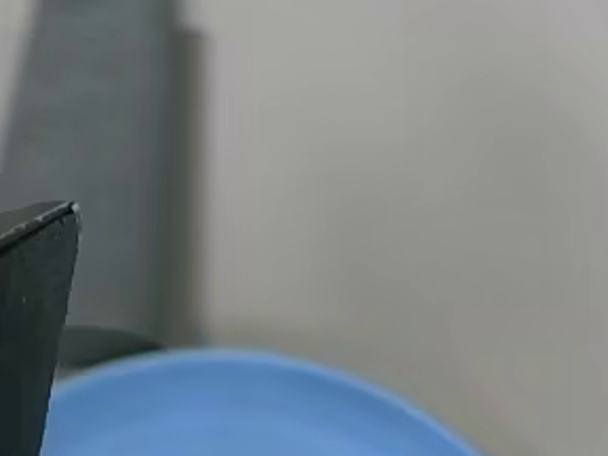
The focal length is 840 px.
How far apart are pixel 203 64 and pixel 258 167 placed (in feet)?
0.17

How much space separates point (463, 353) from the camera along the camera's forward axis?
25.9 centimetres

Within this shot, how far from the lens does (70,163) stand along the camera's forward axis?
0.853ft

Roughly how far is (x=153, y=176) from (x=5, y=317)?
0.18 metres

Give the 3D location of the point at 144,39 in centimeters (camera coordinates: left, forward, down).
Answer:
(5.8, 29.5, -6.8)

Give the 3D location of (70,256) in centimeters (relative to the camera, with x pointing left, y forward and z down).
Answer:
(2.8, 10.1, 0.3)

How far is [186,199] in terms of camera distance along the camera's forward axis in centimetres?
27.3

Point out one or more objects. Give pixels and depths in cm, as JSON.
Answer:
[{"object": "case", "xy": [87, 142], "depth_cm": 26.5}]

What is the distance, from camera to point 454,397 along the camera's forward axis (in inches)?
9.91

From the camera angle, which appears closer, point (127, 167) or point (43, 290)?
point (43, 290)

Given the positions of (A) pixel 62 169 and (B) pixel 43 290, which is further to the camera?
(A) pixel 62 169

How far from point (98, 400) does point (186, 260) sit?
0.05m

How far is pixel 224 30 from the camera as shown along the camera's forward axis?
322 millimetres

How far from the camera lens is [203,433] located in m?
0.23

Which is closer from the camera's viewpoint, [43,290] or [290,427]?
[43,290]

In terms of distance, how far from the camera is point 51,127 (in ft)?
0.88

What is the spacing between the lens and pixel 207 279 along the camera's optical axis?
0.26 meters

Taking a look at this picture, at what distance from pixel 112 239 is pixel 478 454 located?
0.12 metres
